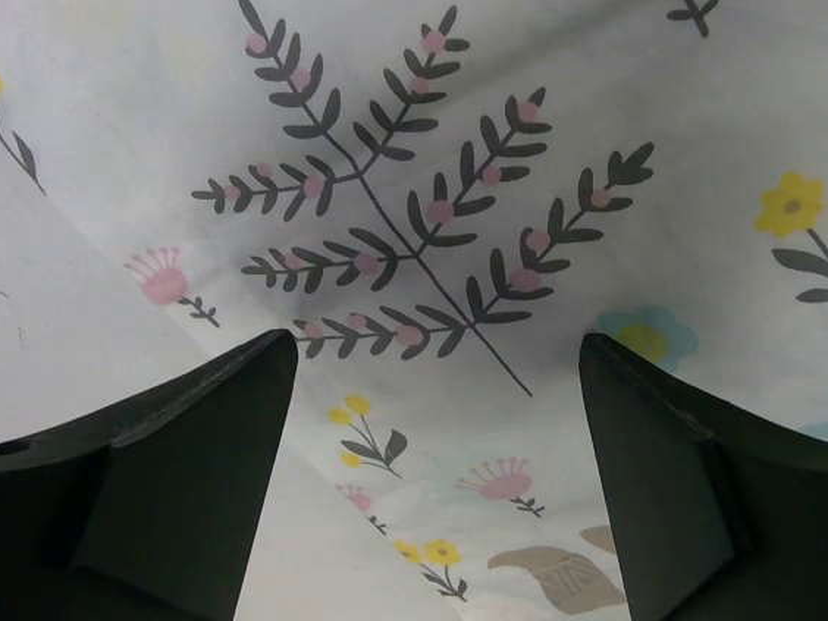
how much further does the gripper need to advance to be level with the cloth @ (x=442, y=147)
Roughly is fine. 2 centimeters
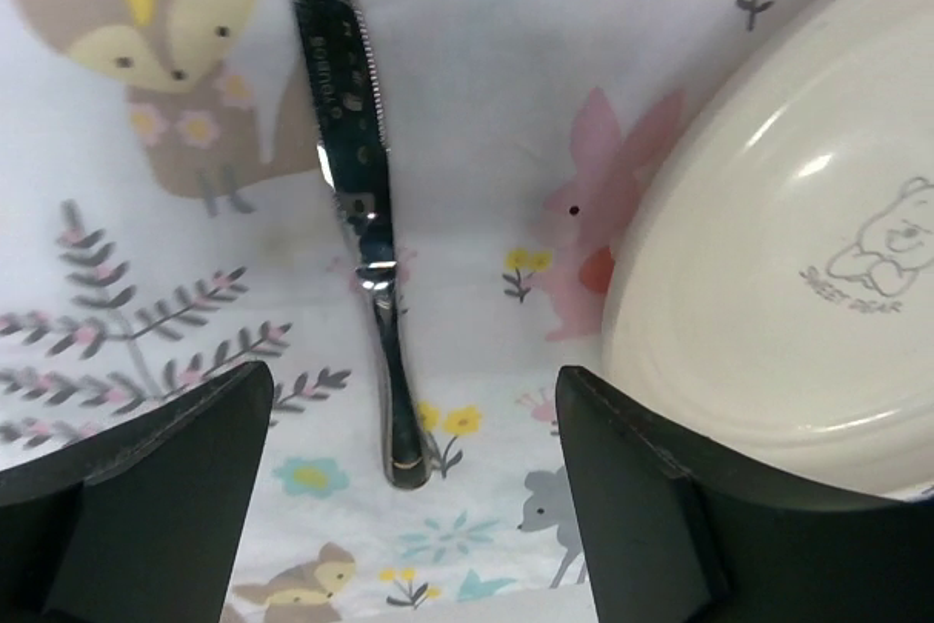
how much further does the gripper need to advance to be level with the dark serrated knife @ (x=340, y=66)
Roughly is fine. 4 centimeters
